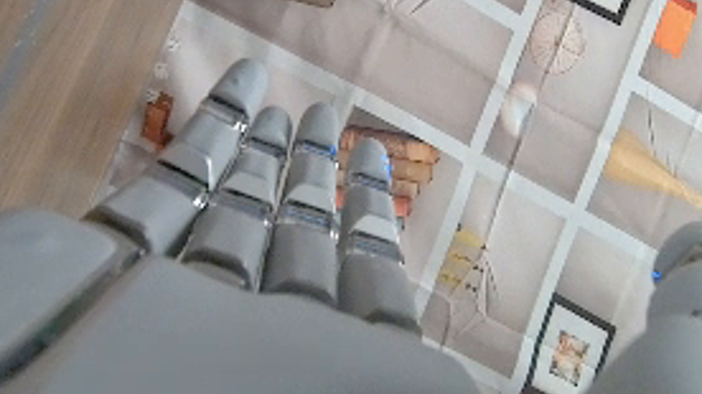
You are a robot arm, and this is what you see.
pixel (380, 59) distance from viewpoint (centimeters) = 61
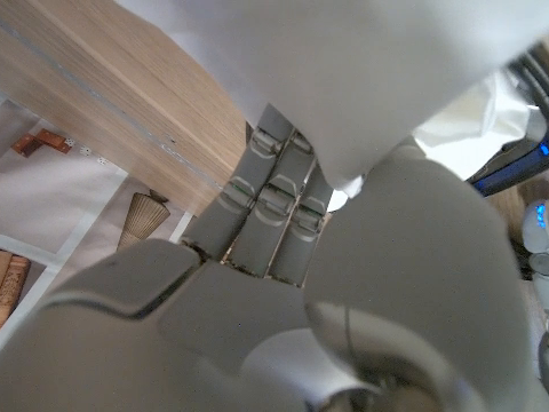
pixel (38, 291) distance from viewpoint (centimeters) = 48
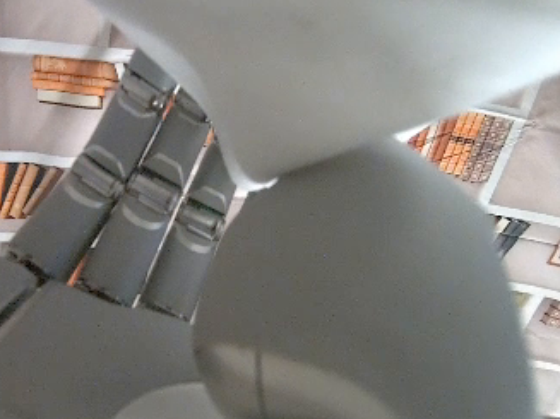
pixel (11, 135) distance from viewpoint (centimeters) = 53
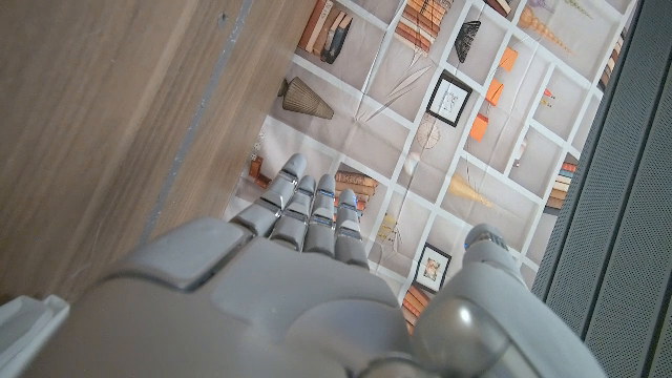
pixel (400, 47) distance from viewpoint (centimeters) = 60
